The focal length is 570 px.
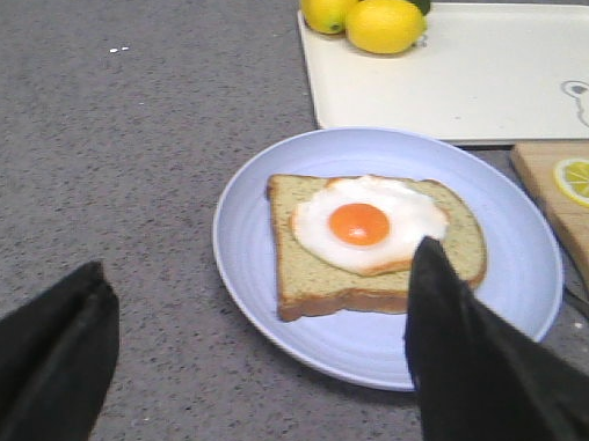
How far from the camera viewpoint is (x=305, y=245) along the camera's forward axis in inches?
14.51

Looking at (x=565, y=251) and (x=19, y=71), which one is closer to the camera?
(x=565, y=251)

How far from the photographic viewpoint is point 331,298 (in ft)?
1.15

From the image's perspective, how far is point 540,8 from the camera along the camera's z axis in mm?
687

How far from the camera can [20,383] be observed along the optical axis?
2.95 inches

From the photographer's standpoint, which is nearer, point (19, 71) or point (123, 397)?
point (123, 397)

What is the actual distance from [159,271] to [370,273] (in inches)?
5.50

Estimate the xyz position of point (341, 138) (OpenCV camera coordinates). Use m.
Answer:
(0.038, -0.066, 0.454)

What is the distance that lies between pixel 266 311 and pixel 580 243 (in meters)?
0.23

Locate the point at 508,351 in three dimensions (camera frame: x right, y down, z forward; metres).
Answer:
(0.030, 0.018, 0.082)

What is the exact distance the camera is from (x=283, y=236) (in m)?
0.38

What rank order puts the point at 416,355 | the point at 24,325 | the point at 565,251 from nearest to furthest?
the point at 24,325 → the point at 416,355 → the point at 565,251

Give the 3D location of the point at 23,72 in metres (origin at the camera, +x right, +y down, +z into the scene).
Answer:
(-0.263, -0.144, 0.539)

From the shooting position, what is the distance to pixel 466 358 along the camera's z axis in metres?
0.09

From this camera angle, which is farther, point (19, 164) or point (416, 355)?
point (19, 164)

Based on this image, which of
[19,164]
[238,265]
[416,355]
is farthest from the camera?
[19,164]

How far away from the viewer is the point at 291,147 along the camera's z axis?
0.44m

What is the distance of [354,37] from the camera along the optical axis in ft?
1.91

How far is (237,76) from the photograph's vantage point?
0.56 metres

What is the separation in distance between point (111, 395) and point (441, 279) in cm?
26.6

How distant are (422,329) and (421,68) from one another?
52.3 cm

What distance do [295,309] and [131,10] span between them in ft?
1.51

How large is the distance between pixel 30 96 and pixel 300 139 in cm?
26.2
